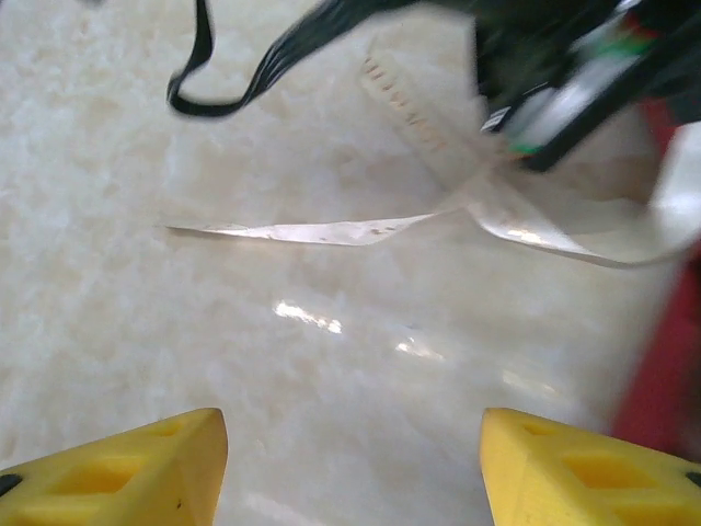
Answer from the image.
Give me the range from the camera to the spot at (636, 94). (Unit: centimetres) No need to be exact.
9
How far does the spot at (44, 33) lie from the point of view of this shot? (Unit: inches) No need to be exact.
14
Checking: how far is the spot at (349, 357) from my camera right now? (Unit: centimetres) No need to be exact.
23
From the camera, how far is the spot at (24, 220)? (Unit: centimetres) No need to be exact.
32
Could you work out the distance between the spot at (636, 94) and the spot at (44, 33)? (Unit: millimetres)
447
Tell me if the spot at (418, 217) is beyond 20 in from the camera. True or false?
False.
